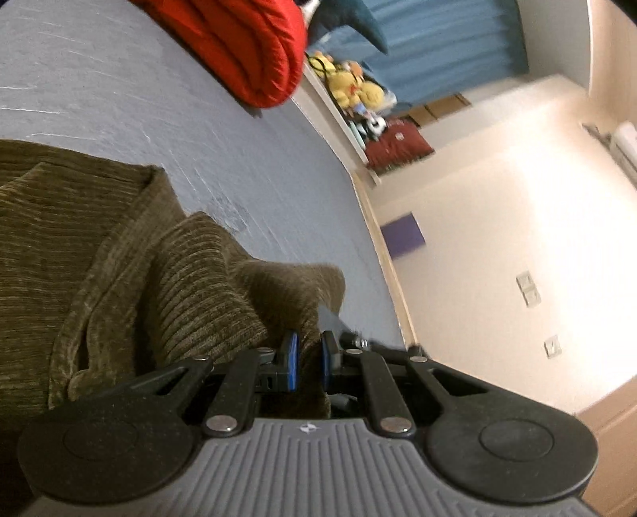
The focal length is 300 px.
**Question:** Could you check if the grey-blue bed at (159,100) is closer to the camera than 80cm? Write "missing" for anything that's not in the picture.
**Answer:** yes

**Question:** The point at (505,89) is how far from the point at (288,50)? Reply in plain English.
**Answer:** The straight-line distance between the point at (288,50) and the point at (505,89) is 209.8cm.

